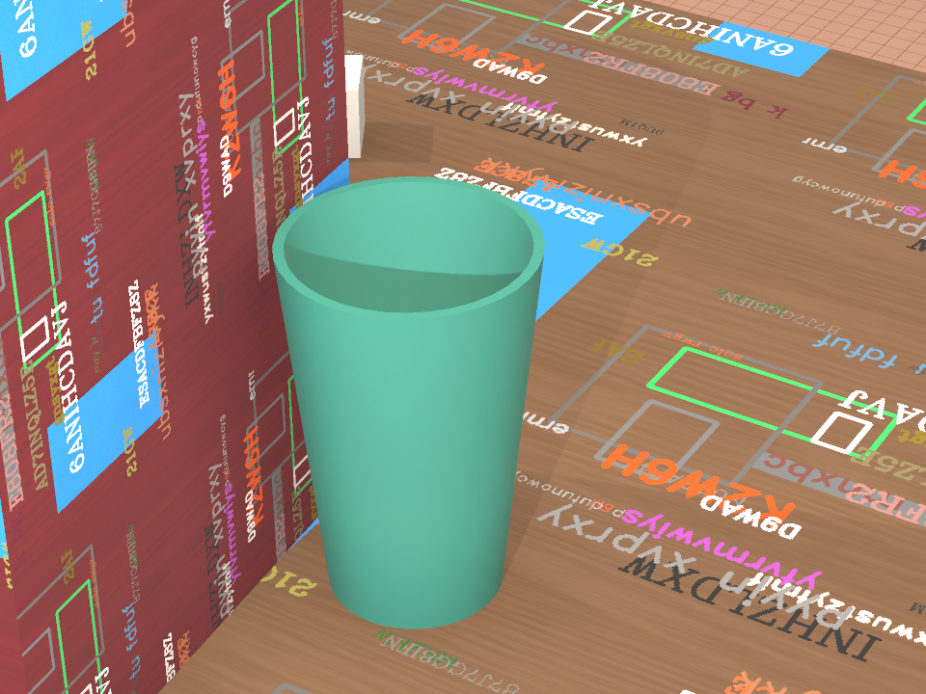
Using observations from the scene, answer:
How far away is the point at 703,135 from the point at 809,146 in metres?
0.040

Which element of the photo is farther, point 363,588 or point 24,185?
point 363,588

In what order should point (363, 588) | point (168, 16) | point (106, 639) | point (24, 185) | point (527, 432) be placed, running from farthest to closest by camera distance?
point (527, 432) → point (363, 588) → point (106, 639) → point (168, 16) → point (24, 185)

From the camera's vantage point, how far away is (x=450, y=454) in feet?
2.155

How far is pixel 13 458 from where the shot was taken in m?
0.577

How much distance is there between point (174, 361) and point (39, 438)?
0.059 m

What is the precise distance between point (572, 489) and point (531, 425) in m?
0.035

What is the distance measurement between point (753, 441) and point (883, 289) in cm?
10.3

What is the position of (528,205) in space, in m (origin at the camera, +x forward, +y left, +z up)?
(0.891, -0.024, 0.051)

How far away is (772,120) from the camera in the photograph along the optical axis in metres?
0.943

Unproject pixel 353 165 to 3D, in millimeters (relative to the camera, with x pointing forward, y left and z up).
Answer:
(917, 41, 68)

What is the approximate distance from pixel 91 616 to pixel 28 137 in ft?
0.462

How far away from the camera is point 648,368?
804 millimetres

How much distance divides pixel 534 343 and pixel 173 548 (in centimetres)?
19.4

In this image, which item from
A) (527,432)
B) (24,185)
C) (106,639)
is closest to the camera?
(24,185)

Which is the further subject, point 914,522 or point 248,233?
point 914,522

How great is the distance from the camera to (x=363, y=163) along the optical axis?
918 mm

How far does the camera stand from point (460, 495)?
26.30 inches

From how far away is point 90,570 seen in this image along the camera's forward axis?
24.53 inches

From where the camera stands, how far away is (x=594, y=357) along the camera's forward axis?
81.0 centimetres

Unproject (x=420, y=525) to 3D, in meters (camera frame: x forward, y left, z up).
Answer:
(0.671, 0.012, -0.049)

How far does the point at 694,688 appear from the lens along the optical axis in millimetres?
675
